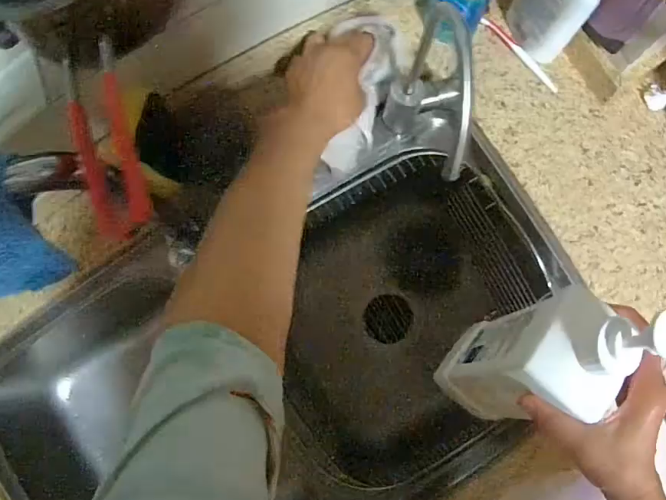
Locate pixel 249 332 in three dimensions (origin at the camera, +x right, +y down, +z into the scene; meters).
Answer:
(-0.054, 0.053, 0.300)

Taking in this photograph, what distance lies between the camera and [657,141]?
19.49 inches

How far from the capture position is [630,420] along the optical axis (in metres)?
0.266

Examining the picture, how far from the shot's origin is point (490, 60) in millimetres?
507

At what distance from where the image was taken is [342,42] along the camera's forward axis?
0.439 meters

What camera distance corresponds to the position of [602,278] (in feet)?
1.553

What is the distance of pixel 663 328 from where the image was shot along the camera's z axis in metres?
0.214

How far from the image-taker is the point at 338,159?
0.516 metres

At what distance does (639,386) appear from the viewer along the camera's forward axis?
0.271 meters

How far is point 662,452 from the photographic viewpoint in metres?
1.044
